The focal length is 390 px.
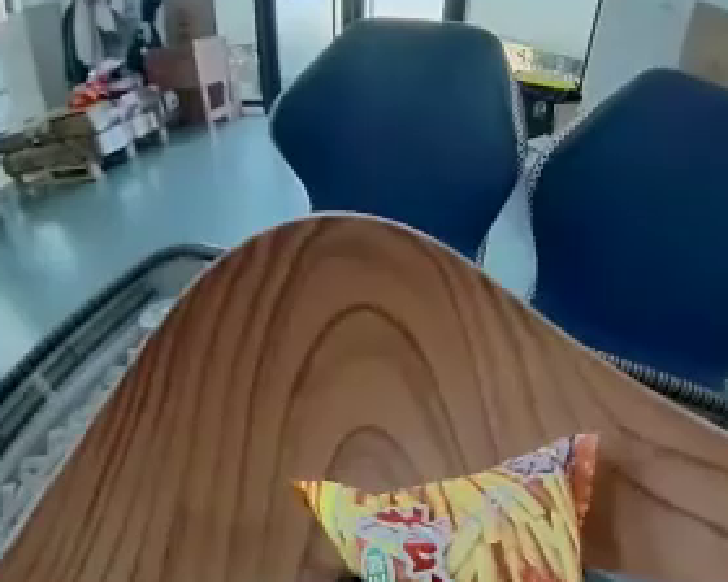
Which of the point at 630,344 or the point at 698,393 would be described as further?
the point at 630,344

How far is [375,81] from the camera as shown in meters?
0.666

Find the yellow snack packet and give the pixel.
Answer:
(466, 572)

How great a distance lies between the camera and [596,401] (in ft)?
0.399

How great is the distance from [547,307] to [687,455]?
1.733 feet

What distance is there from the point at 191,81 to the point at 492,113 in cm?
334.7

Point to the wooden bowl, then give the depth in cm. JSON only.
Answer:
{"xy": [334, 378], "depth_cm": 15.6}

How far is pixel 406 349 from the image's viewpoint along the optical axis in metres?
0.156

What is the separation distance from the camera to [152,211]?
217.5 centimetres

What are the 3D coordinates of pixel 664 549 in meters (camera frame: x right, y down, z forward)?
(0.097, 0.083, 0.086)

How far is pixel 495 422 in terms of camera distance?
141 millimetres

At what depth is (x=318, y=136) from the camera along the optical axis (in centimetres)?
72.9

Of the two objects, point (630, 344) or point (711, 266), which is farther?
point (630, 344)

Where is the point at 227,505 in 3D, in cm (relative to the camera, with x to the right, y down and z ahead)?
(-5.2, 7.2, 12.7)

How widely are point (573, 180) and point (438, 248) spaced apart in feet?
1.370

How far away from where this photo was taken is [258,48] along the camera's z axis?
3.330m

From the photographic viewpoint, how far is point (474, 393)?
0.147 metres

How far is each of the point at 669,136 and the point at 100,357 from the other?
0.624 metres
